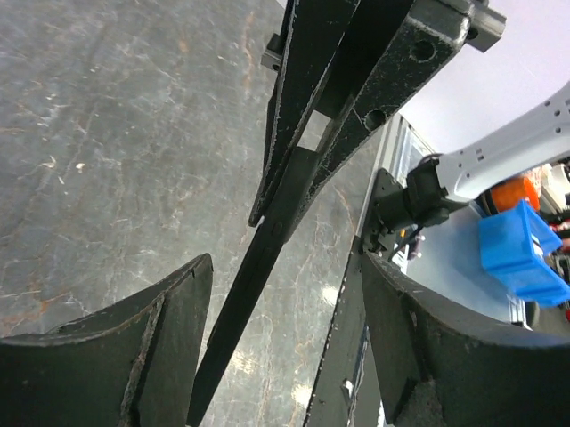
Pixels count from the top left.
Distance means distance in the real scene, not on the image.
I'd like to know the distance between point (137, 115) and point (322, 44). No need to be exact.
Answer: roughly 328 mm
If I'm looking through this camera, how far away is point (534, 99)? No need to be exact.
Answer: roughly 685 mm
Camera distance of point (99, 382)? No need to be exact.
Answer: roughly 62 mm
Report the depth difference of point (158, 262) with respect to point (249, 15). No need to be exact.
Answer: roughly -226 mm
